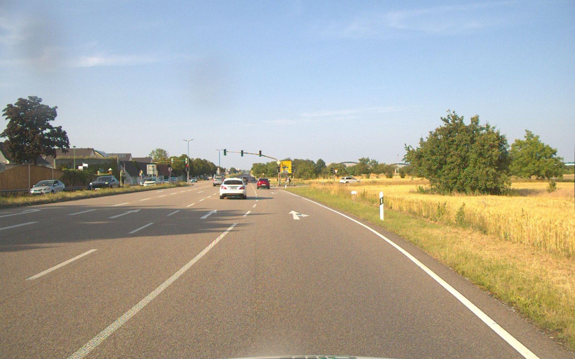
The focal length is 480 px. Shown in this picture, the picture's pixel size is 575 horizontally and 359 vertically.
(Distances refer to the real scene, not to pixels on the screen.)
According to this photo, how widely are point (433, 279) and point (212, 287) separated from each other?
3.41 meters

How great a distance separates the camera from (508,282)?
24.3ft

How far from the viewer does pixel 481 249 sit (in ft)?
34.6

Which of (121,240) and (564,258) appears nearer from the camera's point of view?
(564,258)

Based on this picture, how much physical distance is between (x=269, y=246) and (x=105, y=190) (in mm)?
32140

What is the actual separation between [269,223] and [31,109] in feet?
187

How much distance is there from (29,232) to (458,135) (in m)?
27.8

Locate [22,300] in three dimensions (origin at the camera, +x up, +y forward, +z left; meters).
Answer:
(-1.43, 5.84, 3.25)

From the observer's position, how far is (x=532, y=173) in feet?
248

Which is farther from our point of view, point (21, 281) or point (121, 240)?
point (121, 240)

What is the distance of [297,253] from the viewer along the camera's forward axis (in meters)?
9.87

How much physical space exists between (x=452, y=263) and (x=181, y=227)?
8.67 m

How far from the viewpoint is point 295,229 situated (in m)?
14.4

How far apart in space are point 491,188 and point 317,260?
24.7 meters

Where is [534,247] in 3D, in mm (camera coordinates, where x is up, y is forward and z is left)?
(-1591, 11312, -5675)

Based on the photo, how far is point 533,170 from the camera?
7201cm

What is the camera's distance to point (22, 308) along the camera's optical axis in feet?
18.0

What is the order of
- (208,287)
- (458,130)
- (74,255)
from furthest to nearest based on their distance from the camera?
1. (458,130)
2. (74,255)
3. (208,287)

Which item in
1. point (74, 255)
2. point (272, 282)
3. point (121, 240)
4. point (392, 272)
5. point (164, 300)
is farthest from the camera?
point (121, 240)

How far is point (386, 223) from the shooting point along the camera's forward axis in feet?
53.1

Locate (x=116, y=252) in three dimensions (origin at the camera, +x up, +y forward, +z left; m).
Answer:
(-1.46, 9.66, 3.50)

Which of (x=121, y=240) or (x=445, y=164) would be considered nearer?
(x=121, y=240)

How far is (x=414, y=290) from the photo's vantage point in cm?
678
